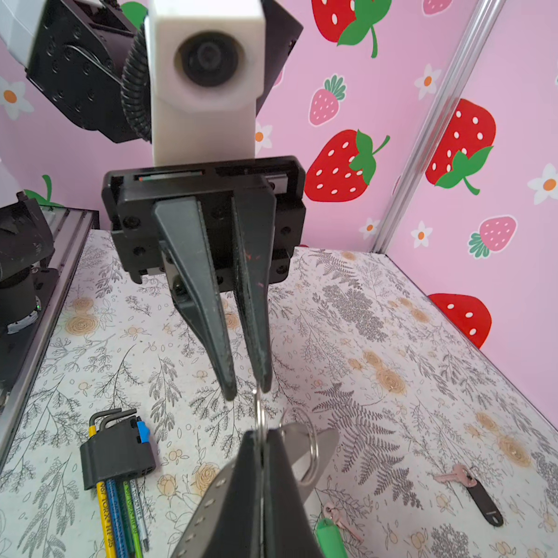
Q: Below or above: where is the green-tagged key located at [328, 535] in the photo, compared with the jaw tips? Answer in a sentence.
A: In the photo, the green-tagged key located at [328, 535] is below the jaw tips.
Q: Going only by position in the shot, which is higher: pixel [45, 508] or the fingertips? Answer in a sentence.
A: The fingertips are higher in the shot.
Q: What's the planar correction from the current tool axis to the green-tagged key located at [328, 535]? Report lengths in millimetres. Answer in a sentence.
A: The sideways and vertical offset from the gripper's axis to the green-tagged key located at [328, 535] is 64 mm right and 251 mm down.
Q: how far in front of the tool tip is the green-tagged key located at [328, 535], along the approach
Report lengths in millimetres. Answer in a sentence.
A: Along the gripper's pointing direction, the green-tagged key located at [328, 535] lies ahead of the fingertips by 95 mm.
